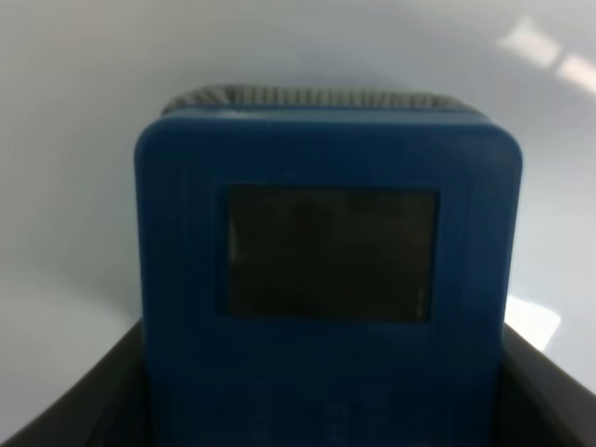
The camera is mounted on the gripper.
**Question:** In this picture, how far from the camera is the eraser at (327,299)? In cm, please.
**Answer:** 9.5 centimetres, roughly.

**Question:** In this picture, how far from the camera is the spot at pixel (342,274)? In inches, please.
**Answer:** Looks like 3.7 inches.

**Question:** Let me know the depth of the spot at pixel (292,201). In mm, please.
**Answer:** Estimated at 91 millimetres.

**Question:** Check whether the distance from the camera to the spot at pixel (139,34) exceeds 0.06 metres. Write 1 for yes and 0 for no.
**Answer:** 1

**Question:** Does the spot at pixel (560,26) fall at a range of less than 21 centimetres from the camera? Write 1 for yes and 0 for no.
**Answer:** 1

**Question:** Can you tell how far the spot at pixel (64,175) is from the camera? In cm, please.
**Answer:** I'd estimate 12.4 centimetres.

